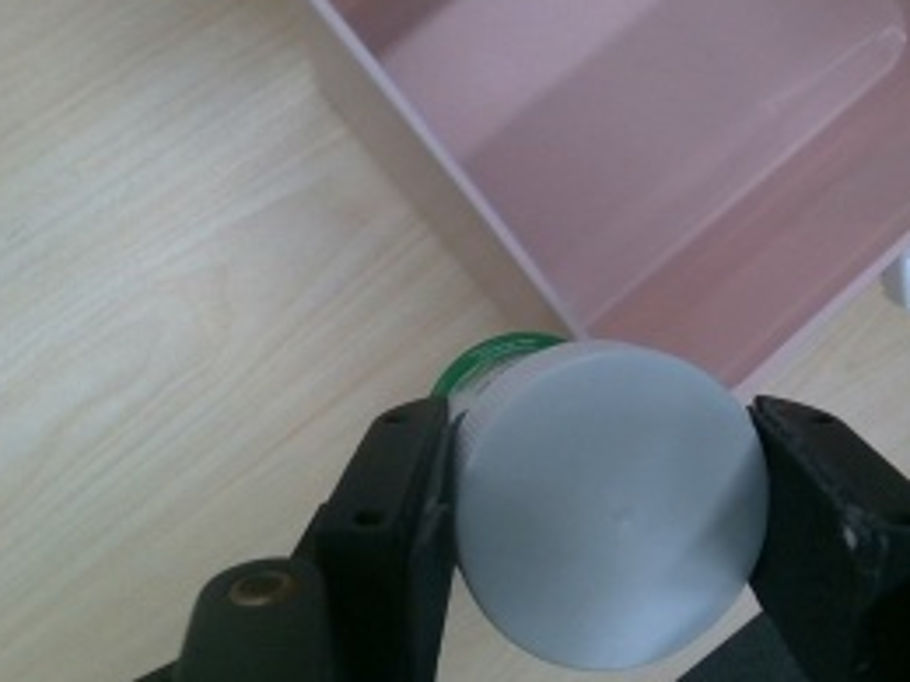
**Question:** How wide is the small grey-capped cylindrical jar @ 607,505 where the fingers would close on it, in inches?
**Answer:** 1.5 inches.

**Question:** The small grey-capped cylindrical jar @ 607,505 — depth, in inches?
**Answer:** 3.5 inches.

